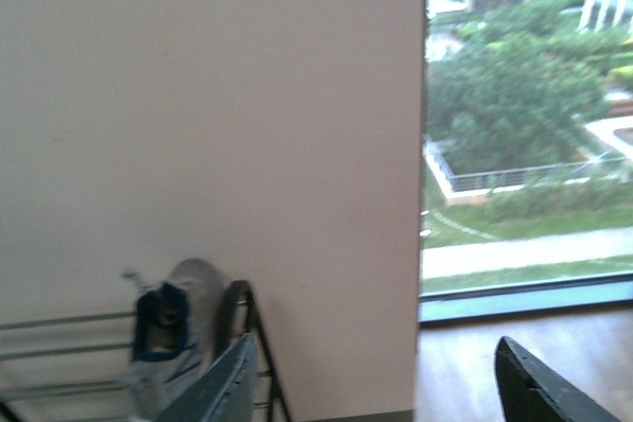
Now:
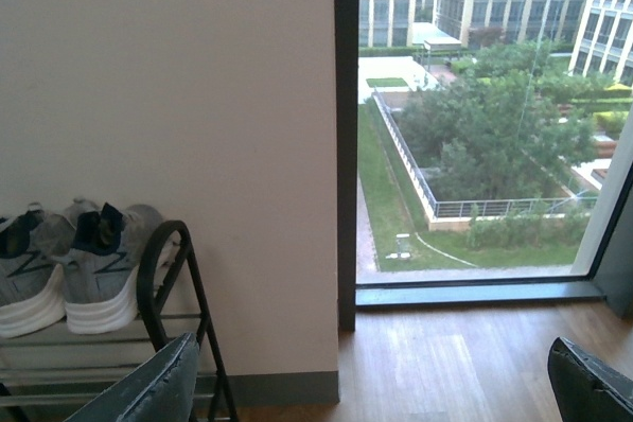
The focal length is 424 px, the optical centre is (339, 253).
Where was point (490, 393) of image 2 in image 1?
hidden
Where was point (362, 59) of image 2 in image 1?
hidden
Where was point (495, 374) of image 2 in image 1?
hidden
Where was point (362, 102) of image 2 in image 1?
hidden
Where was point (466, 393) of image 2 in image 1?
hidden
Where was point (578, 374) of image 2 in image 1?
on the gripper
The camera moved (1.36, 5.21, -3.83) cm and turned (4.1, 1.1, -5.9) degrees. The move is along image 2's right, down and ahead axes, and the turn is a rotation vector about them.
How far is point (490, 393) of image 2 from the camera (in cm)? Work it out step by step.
Match in image 1: hidden, so can't triangulate
Depth ~ 102.6 cm
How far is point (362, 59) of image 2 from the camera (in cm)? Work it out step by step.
Match in image 1: hidden, so can't triangulate
Depth ~ 84.3 cm
